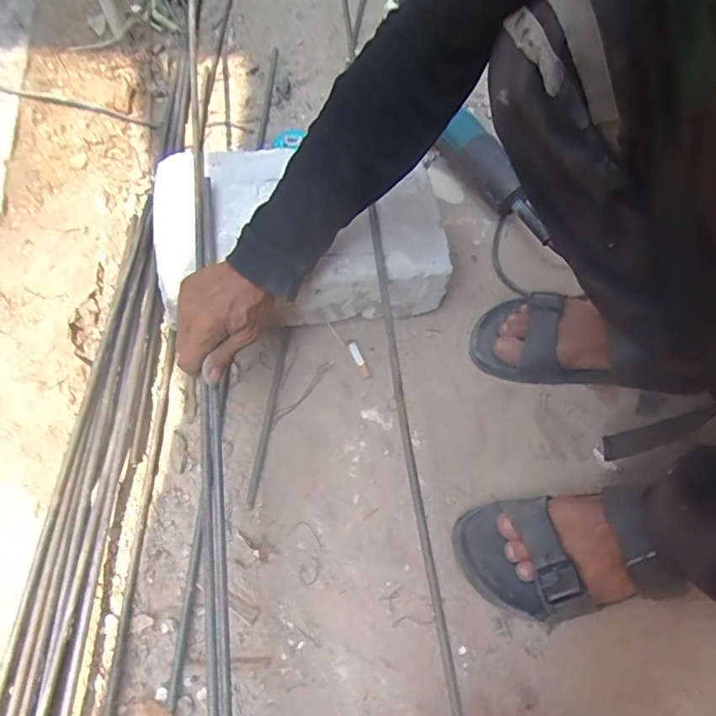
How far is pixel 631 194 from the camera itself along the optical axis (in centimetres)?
34.4

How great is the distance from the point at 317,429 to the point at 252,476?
0.088 m

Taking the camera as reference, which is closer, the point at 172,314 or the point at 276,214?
the point at 276,214

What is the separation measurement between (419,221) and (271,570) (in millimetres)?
408

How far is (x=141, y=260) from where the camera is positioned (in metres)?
0.655

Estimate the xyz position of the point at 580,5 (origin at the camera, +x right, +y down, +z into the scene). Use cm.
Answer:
(12.2, -19.2, 28.5)

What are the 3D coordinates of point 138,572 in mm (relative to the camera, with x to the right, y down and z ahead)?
(-213, 208, 506)

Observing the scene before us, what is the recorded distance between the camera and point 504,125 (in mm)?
368

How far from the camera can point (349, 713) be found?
1.530ft

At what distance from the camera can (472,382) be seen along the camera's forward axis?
613 millimetres

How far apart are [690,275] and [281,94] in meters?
0.693

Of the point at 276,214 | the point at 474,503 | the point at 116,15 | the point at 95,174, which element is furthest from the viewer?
the point at 116,15

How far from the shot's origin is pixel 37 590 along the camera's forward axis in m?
0.457

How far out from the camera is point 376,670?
48.4cm

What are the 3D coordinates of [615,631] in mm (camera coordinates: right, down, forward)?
(246, 262, 500)

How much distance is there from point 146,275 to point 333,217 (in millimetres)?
304

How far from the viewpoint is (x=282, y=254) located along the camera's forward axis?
1.574 feet

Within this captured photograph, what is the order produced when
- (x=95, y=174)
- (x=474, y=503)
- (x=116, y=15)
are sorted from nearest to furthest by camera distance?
1. (x=474, y=503)
2. (x=95, y=174)
3. (x=116, y=15)

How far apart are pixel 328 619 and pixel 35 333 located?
44.5 cm

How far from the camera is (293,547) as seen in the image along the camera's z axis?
1.746 ft

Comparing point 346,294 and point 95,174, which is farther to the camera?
point 95,174

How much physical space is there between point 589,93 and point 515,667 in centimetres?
47.6

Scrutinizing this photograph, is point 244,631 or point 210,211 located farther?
point 210,211
